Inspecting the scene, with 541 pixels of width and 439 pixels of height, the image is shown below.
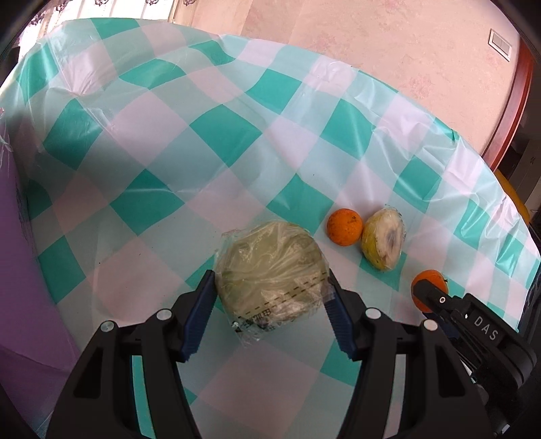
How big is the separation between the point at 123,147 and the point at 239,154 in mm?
112

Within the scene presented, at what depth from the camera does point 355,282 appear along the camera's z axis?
17.7 centimetres

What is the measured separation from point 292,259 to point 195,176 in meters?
0.132

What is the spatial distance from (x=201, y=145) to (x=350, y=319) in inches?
6.95

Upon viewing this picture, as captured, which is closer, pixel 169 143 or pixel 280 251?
pixel 280 251

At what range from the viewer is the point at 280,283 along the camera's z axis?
0.094 meters

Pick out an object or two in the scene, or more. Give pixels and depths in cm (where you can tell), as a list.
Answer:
- pink wall (372, 41)
- purple box (20, 270)
- plastic-wrapped cabbage (271, 270): 10.0 cm
- checked tablecloth (169, 169): 17.3 cm

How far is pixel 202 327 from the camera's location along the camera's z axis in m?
0.081

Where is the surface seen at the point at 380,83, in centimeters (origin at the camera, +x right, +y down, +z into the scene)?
(13.6, -17.1, 18.7)

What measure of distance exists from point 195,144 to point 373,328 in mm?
187

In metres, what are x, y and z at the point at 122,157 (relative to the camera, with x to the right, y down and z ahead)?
(-0.132, -0.058, 0.146)

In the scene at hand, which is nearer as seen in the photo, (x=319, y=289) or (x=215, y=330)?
(x=319, y=289)

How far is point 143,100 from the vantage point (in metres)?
0.136

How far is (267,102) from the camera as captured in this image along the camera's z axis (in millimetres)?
237

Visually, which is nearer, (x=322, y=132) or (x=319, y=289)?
(x=319, y=289)

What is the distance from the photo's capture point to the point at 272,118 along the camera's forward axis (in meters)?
0.236

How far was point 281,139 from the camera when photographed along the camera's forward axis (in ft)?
0.760

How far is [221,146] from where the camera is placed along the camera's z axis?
18.4 centimetres
